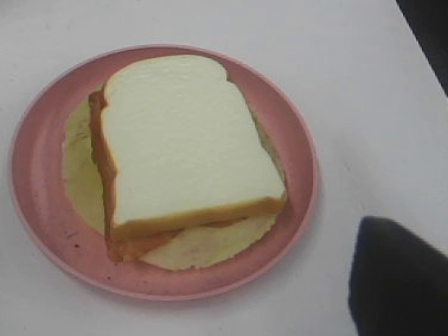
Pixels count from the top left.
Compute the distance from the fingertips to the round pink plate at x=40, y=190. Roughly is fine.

11 in away.

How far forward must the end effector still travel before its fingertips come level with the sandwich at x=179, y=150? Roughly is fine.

The sandwich at x=179, y=150: 9 in.

